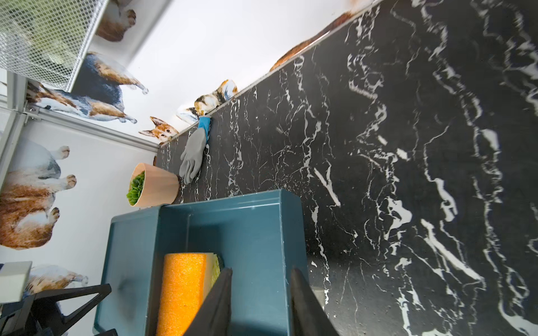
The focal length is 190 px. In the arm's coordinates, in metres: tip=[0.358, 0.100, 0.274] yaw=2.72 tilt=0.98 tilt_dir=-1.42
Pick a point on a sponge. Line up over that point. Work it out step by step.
Sponge: pixel (191, 272)
Going straight down, the gripper lands at: (368, 249)
Offset right in the image: about -0.159 m
Offset up in the image: about -0.022 m
Image right, in the arm's axes = (cos(yaw), sin(yaw)) = (cos(2.72), sin(2.72)) = (-0.912, 0.409)
Image up, in the arm's axes = (-sin(yaw), cos(yaw)) = (-0.409, -0.912)
Move = offset right * image right + offset up * image up = -0.159 * (-0.912, 0.409) + (-0.022) * (-0.409, -0.912) = (0.154, -0.045) m
Target = tip + move = (0.358, 0.100) + (0.154, -0.045) = (0.512, 0.055) m
Distance to move = sqrt(0.154^2 + (-0.045)^2) = 0.160 m
Lined up to begin with (within 0.02 m)? 0.160 >= 0.02, so no
